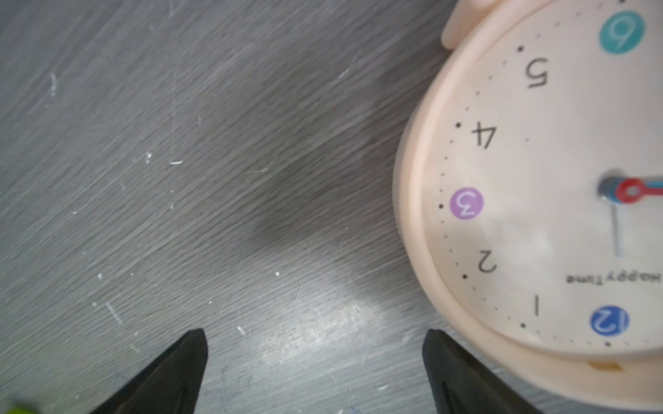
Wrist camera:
The forward offset of the peach clock seen at (538,179) from the gripper's fingertips along the gripper's axis is one centimetre.
Laterally, the peach clock seen at (538,179) lies away from the gripper tips by seven centimetres right.
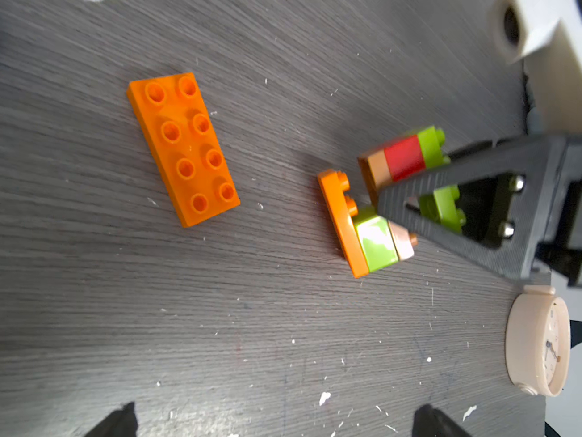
The forward offset of the small round clock seen at (539,341) from the gripper's fingertips along the gripper's axis is twenty-two centimetres.
Laterally, the loose orange oblong plate seen at (183,148) lies away from the gripper tips by four centimetres left.
